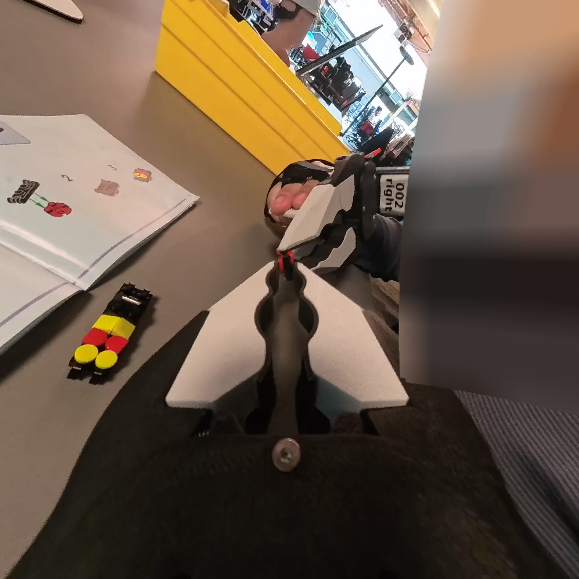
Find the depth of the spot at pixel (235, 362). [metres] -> 0.075 m
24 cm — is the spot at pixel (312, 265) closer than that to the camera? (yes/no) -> Yes
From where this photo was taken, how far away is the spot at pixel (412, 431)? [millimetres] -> 58 mm
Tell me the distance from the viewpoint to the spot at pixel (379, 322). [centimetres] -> 9.0 cm
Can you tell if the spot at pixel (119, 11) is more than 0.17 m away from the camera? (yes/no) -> Yes
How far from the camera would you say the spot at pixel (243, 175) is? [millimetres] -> 322 mm
